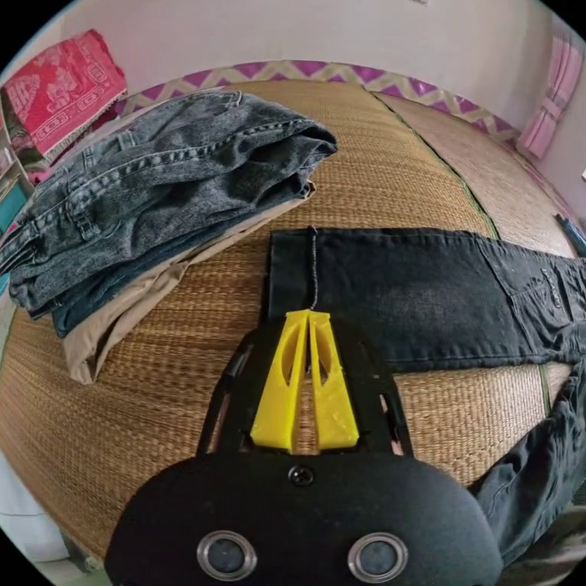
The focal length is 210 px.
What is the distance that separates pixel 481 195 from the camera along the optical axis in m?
0.53

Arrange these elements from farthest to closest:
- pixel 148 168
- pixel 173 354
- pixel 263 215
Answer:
pixel 263 215
pixel 173 354
pixel 148 168

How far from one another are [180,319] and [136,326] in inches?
3.46

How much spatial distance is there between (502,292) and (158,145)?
0.64 metres

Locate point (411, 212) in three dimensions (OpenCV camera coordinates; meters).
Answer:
(0.263, -0.187, 0.424)

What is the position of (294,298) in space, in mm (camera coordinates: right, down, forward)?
(2, 7, 299)

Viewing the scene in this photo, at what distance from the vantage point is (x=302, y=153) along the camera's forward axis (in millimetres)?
274

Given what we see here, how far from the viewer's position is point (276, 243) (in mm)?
350

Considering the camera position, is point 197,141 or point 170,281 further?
point 170,281

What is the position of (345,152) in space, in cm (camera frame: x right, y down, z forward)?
(15.2, -43.3, 57.1)

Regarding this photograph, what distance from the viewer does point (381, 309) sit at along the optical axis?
29.3 cm

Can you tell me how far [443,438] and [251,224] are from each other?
455mm

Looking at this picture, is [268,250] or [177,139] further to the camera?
[268,250]

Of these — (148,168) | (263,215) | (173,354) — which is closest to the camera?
(148,168)

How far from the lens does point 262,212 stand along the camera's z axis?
0.38 m

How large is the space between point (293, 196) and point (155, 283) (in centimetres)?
28.1

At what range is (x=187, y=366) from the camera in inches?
10.53

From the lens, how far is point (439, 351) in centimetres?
25.8

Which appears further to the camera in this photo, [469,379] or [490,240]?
[490,240]

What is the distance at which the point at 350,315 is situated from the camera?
0.29 metres

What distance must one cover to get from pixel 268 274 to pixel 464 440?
1.265 ft

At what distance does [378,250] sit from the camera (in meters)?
0.35

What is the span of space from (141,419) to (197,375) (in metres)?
0.11
